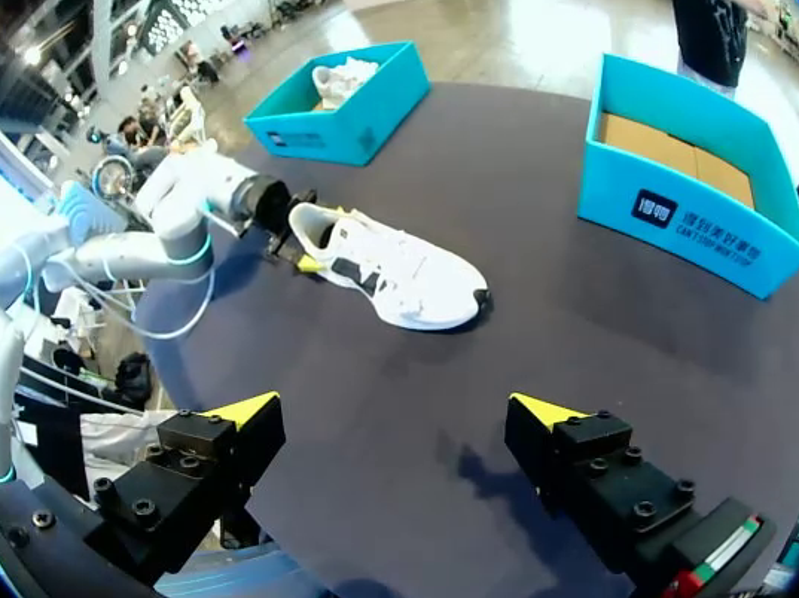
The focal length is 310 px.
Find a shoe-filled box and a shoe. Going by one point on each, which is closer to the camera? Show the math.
Shoe-filled box: pixel (290, 127), depth ≈ 58.7 cm
Shoe: pixel (420, 287), depth ≈ 36.8 cm
Compare the depths: 36.8 < 58.7
Answer: shoe
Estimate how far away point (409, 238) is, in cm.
39.5
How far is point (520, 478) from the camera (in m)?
0.285
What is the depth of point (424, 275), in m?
0.370
